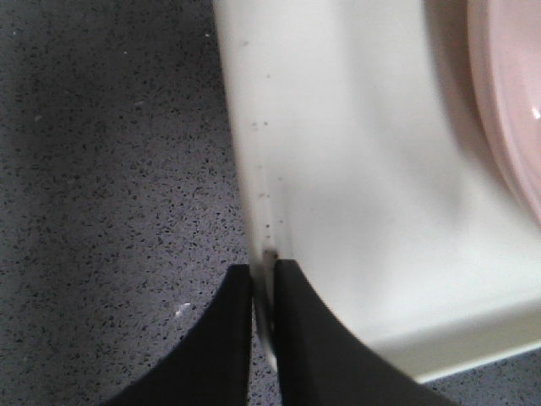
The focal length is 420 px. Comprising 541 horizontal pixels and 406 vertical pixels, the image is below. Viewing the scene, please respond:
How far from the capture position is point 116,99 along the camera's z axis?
9.71 inches

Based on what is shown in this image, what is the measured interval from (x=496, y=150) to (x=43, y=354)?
0.240 meters

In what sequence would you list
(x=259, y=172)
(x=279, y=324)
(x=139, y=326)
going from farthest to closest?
(x=139, y=326), (x=259, y=172), (x=279, y=324)

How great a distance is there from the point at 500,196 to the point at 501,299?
0.038 metres

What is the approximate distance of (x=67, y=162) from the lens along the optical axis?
0.238m

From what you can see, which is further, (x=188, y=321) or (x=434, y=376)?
(x=188, y=321)

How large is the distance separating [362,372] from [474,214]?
11.1 cm

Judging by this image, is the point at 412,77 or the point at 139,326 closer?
the point at 412,77

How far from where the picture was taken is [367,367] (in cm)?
6.9

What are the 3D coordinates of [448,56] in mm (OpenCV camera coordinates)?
(68, -46, 150)

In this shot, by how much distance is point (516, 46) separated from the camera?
14.1 centimetres

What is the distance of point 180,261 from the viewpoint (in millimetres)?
245

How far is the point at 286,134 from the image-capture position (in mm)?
145

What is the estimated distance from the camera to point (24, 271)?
229mm

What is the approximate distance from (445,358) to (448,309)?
0.061 feet

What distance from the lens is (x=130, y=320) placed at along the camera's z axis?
0.238 meters

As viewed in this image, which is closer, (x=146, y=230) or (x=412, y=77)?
(x=412, y=77)

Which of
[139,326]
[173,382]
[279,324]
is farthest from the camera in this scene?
[139,326]

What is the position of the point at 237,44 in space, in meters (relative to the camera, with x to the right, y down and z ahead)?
(-0.007, -0.048, 0.143)

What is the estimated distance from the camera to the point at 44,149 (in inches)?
9.31

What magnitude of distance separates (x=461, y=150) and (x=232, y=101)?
0.283 feet

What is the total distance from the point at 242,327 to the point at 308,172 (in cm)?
7.5

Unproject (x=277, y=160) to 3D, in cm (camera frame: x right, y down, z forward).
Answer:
(0.7, -0.9, 14.6)
